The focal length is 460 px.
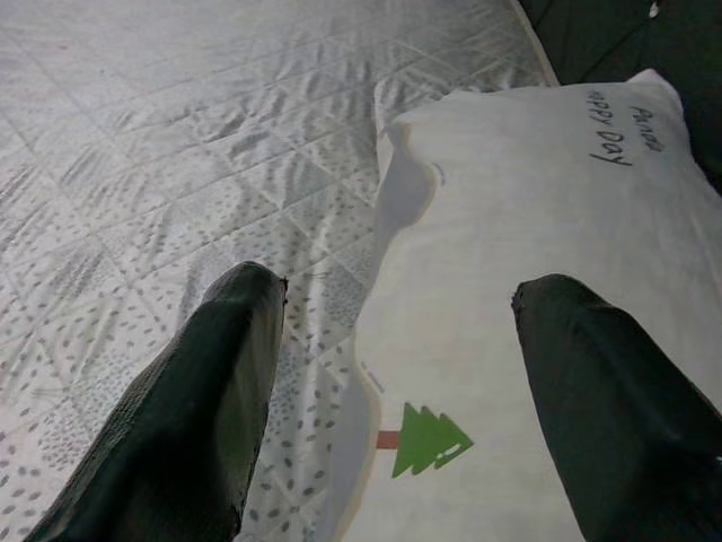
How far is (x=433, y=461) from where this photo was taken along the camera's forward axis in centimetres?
25.3

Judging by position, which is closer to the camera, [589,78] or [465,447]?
[465,447]

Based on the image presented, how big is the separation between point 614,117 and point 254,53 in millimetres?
676

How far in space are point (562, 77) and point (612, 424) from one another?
840mm

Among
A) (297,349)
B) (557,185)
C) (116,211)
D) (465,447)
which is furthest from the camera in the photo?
(116,211)

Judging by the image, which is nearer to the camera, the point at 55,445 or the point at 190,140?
the point at 55,445

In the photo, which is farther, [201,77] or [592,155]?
[201,77]

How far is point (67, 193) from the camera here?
1.959 feet

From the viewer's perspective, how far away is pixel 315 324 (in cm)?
47.2

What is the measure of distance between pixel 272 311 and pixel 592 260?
26.0 cm

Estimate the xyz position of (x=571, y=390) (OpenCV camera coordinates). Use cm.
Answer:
(3.6, 2.1, 7.9)

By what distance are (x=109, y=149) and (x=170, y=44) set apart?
346 mm

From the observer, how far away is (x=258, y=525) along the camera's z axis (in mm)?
351

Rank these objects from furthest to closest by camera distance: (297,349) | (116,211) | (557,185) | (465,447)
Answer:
(116,211) > (297,349) > (557,185) > (465,447)

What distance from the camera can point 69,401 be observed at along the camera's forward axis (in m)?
0.41

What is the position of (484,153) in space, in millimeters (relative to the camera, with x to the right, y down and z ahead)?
(106, -99, 396)

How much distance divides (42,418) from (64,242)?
224mm

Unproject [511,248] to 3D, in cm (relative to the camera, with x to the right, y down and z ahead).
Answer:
(10.2, -1.3, 31.4)

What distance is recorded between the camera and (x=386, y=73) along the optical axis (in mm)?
814

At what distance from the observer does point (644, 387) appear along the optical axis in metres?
0.06

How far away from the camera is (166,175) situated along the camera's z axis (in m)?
0.62

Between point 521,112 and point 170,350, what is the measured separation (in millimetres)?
446

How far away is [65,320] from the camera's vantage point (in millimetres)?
468
